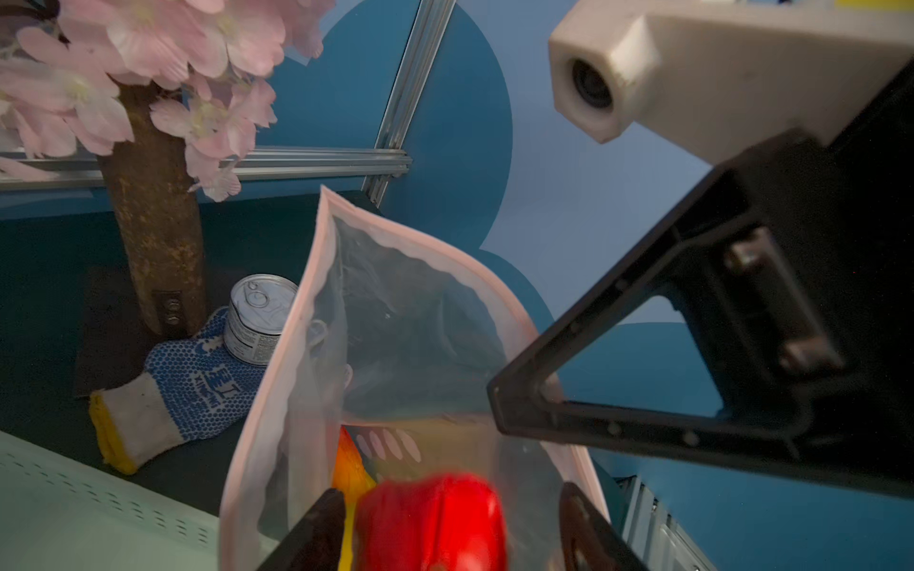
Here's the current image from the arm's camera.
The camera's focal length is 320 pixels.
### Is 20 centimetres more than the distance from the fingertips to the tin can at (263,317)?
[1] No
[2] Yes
[1] No

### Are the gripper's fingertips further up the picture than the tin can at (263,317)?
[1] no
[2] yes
[1] no

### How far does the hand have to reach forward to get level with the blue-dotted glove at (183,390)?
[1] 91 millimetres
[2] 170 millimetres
[2] 170 millimetres

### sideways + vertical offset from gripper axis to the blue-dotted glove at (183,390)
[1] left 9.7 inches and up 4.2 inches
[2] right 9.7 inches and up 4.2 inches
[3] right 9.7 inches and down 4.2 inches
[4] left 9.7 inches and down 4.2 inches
[4] left 9.7 inches and down 4.2 inches

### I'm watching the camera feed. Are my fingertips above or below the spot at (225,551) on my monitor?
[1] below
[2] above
[2] above

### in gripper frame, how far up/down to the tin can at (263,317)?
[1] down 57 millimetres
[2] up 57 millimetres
[1] down 57 millimetres

